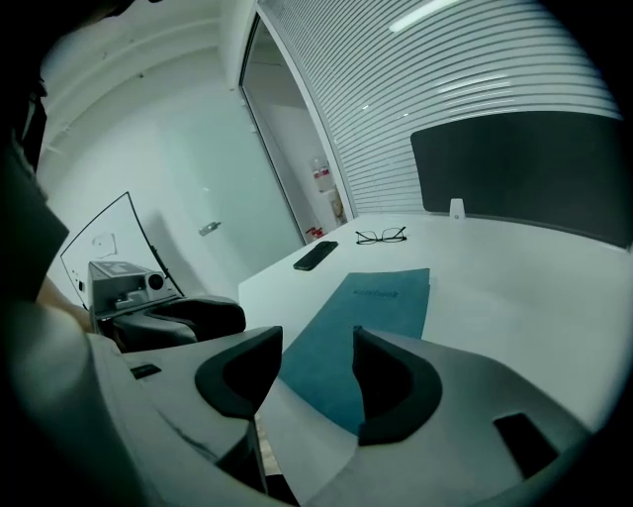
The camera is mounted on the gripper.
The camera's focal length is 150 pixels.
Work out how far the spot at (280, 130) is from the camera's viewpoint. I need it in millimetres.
1507

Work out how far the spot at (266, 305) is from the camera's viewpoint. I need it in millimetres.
303

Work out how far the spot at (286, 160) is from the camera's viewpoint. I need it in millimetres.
1618

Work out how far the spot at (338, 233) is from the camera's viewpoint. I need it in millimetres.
553

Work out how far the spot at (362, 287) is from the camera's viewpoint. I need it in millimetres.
236

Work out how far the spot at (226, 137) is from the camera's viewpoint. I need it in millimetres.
1064

